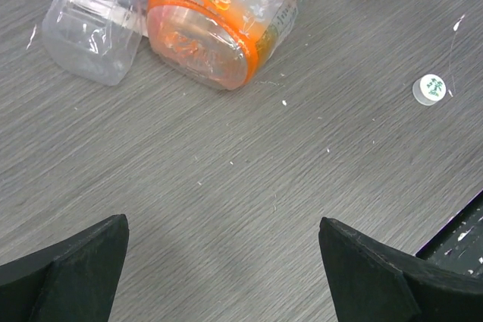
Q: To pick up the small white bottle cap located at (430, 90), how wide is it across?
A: 3.2 cm
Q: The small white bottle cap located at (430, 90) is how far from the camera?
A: 33.2 cm
